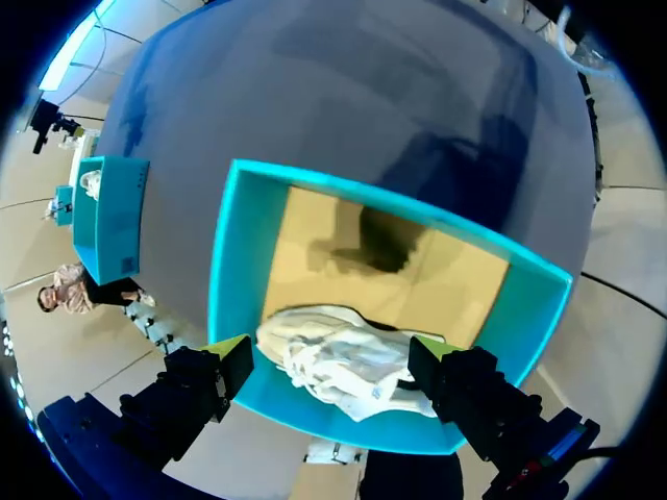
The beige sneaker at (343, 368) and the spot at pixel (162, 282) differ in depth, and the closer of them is the beige sneaker at (343, 368).
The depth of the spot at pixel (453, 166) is 26.1 centimeters.
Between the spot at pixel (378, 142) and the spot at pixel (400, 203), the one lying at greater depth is the spot at pixel (378, 142).
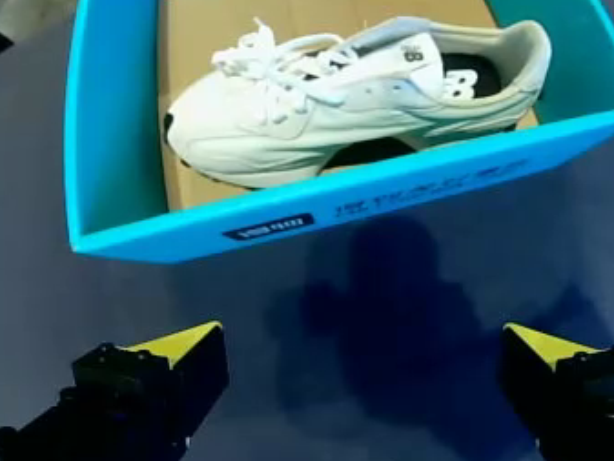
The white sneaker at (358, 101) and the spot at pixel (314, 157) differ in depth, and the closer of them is the white sneaker at (358, 101).
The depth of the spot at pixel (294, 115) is 23.8 centimeters.
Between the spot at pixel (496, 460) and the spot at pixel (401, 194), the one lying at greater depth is the spot at pixel (496, 460).
